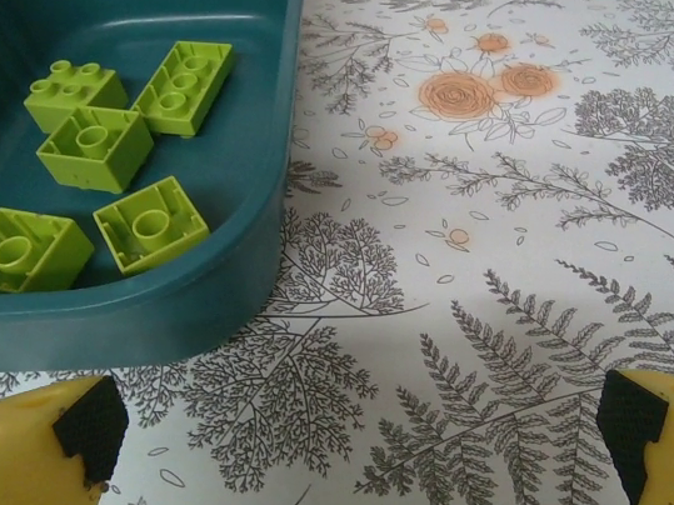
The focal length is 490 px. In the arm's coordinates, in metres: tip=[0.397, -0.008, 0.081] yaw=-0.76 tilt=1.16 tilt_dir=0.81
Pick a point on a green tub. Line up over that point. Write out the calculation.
Green tub: at (179, 299)
Spot straight below the gripper: (367, 480)
Gap right in the picture ≈ -0.047 m
Gap up in the picture ≈ 0.032 m
Picture right, in the arm's axes = (cos(yaw), sin(yaw)) = (cos(-0.76), sin(-0.76)) = (0.725, -0.689)
Picture up, in the arm's axes = (-sin(yaw), cos(yaw)) = (0.689, 0.725)
Move = gap right * picture right + gap up * picture up = -0.047 * (0.725, -0.689) + 0.032 * (0.689, 0.725) = (-0.012, 0.056) m
Target = tip + move = (0.397, -0.008) + (-0.012, 0.056) = (0.385, 0.048) m
Length of the move = sqrt((-0.012)^2 + 0.056^2) = 0.057 m
Lined up before the move (within 0.02 m)? 0.057 >= 0.02, so no
